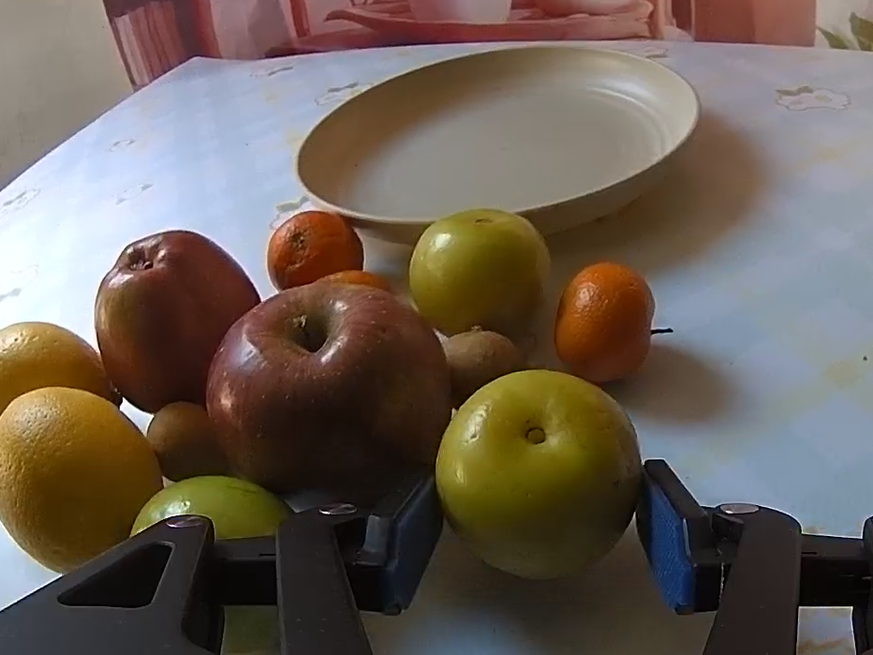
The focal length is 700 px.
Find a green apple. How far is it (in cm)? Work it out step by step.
Position in the image: (537, 459)
Edges: (496, 566), (581, 379)
Size in the image = sqrt((581 - 496)^2 + (566 - 379)^2) = 205 px
Physical size: about 3.8 cm
Depth = focal length * physical size / size in the image = 700 * 3.8 / 205 = 13.0 cm
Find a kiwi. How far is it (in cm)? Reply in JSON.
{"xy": [480, 358], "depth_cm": 19.8}
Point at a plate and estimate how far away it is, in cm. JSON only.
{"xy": [563, 133], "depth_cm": 34.7}
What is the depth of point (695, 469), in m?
0.19
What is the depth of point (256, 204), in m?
0.35
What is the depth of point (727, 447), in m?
0.19
